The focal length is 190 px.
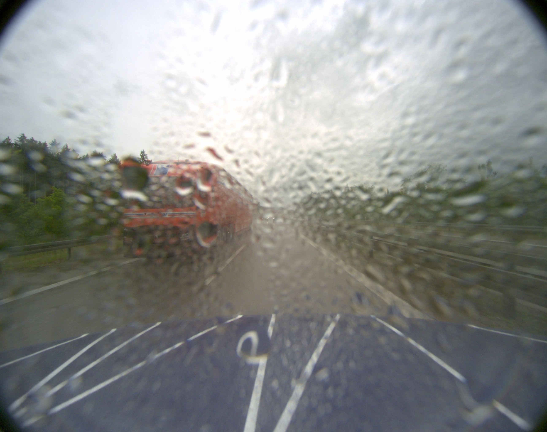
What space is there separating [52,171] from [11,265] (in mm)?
75627

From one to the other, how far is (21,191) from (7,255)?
5.30 metres

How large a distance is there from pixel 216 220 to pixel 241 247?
7.67 feet

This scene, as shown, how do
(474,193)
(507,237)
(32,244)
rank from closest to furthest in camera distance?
1. (507,237)
2. (474,193)
3. (32,244)

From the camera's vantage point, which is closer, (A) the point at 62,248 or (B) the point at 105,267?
(B) the point at 105,267

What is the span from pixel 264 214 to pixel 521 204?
2201cm

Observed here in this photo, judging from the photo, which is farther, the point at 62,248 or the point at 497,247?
the point at 497,247

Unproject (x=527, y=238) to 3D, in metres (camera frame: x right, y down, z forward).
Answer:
(15.85, 1.27, 12.05)

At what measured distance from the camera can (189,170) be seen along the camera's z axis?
6701mm

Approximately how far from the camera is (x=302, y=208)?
357 centimetres

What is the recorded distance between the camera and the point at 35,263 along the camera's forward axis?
7.87m

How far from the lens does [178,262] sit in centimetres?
707

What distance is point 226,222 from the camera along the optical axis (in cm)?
1041

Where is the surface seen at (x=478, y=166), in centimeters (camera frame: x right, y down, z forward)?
(1907, -480, 1800)

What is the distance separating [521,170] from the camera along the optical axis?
14.8 m

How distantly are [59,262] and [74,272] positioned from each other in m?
3.13

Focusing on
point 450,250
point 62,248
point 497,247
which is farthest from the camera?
point 497,247

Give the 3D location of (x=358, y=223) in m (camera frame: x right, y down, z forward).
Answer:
(15.75, 1.00, 36.29)

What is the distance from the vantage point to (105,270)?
248 inches

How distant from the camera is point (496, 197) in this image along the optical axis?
15.7 meters

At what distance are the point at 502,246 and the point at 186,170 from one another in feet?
49.9

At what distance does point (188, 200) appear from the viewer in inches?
286

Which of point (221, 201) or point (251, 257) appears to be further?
point (221, 201)
